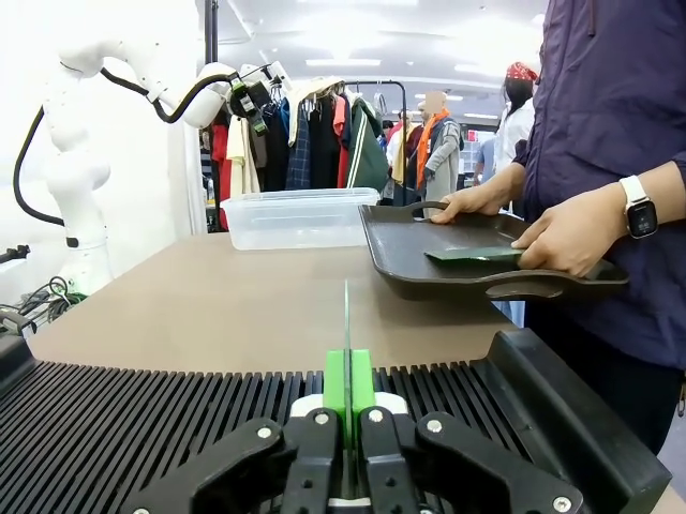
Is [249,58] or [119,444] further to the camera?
[249,58]

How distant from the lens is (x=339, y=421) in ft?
0.359

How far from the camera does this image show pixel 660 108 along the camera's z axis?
0.274 m

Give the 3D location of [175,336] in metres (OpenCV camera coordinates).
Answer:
(-0.184, 0.079, 0.390)

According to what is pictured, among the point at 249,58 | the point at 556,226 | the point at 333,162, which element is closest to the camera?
the point at 556,226

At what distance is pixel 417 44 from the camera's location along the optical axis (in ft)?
13.890

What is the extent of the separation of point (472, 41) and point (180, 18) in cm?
356.2

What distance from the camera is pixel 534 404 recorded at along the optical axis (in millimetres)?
209

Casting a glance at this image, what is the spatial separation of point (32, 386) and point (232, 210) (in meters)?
0.550

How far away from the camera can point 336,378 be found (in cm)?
13.3

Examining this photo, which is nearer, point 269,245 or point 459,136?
point 269,245

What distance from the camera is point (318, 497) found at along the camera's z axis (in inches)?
3.03

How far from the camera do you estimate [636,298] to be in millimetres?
333

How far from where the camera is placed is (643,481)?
0.117 meters

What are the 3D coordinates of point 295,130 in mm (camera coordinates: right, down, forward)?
(-247, -682, 1867)

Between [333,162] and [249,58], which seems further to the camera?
[249,58]

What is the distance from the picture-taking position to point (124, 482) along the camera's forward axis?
161 millimetres

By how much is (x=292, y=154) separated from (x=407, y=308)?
159.2 centimetres

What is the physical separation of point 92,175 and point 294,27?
3643 mm

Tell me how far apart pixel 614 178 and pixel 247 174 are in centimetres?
185.5

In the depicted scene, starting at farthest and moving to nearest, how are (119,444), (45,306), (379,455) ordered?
(45,306), (119,444), (379,455)

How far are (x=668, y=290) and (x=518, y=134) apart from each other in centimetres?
208.7

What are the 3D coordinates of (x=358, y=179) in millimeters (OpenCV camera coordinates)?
(70, -417, 1852)
